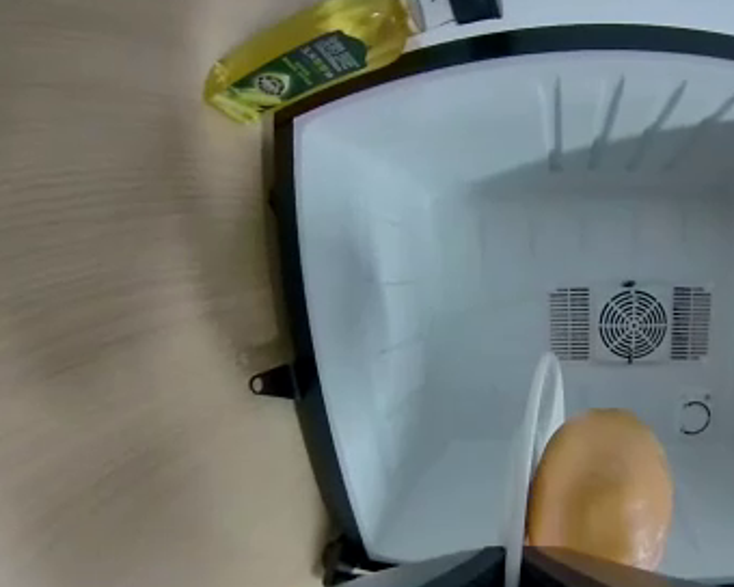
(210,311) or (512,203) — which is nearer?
(210,311)

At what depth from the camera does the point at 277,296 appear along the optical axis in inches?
11.00

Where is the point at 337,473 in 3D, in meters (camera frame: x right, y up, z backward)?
(-0.032, -0.141, -0.246)

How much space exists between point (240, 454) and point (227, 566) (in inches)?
3.11

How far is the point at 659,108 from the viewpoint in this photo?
0.16 metres

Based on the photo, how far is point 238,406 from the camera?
232 millimetres

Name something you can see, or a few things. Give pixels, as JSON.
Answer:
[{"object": "round white plate", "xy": [521, 473]}]

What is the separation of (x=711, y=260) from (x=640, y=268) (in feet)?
0.28

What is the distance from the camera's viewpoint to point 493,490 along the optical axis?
27.3cm

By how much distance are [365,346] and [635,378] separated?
29.9 centimetres

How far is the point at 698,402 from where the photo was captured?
0.738ft

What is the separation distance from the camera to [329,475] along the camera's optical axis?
256 mm

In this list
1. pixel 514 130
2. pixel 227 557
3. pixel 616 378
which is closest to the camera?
pixel 227 557

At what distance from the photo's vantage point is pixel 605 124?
0.645 ft

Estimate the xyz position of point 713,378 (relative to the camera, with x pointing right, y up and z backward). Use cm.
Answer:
(37.5, -7.1, -21.7)

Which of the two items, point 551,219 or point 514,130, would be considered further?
point 551,219

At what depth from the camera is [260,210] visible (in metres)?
0.28

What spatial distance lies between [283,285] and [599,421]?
0.756 feet
